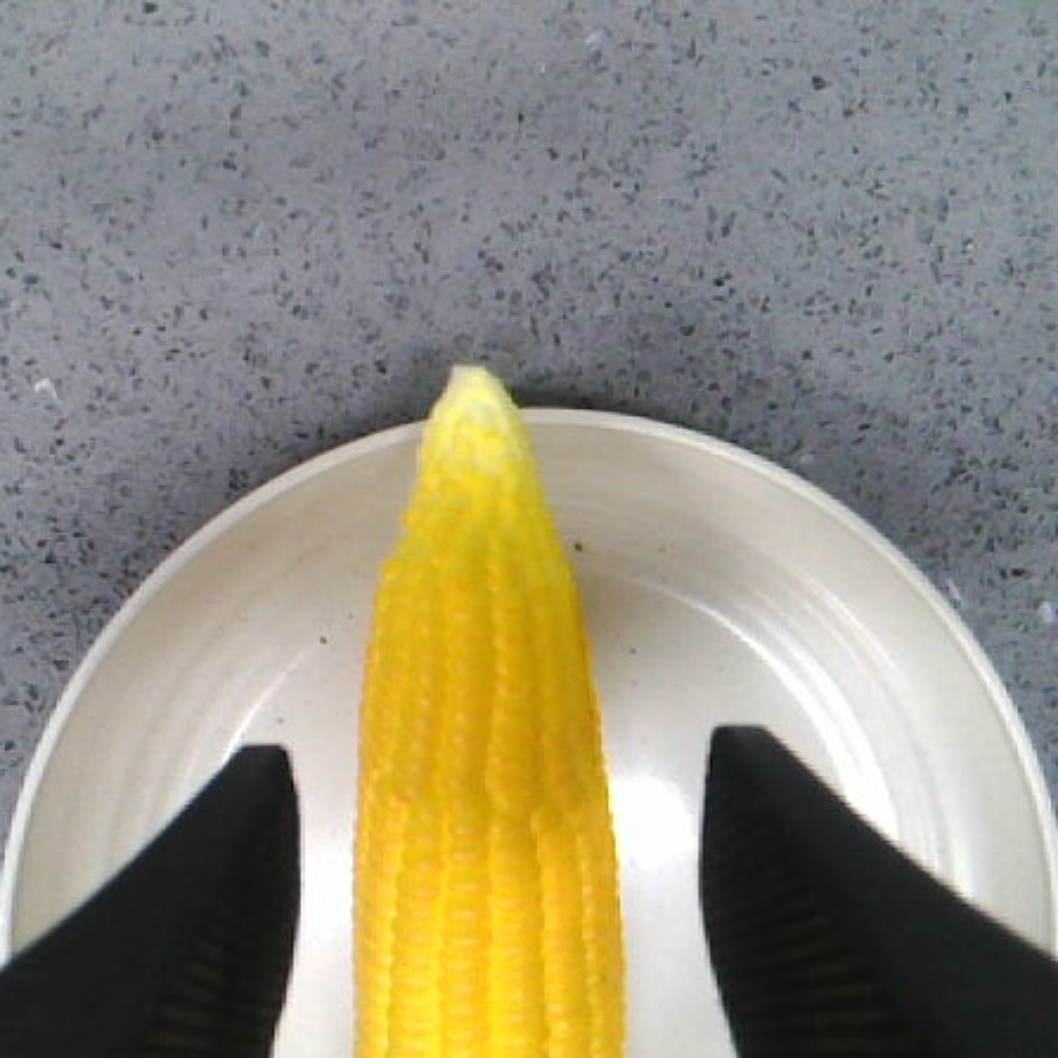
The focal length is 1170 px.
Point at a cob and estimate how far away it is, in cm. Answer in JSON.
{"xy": [486, 936], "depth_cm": 17.9}
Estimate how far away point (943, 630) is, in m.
0.225
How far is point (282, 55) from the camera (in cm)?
25.0
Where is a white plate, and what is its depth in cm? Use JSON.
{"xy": [744, 602], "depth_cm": 23.9}
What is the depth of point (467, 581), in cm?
19.3
